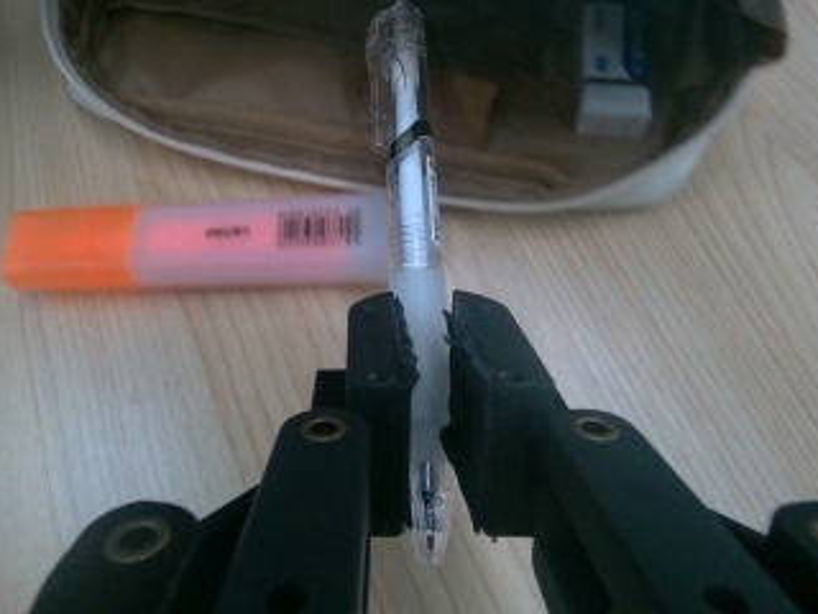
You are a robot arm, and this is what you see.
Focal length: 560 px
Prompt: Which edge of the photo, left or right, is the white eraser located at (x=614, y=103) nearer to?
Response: right

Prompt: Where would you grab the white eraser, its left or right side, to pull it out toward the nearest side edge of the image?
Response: right

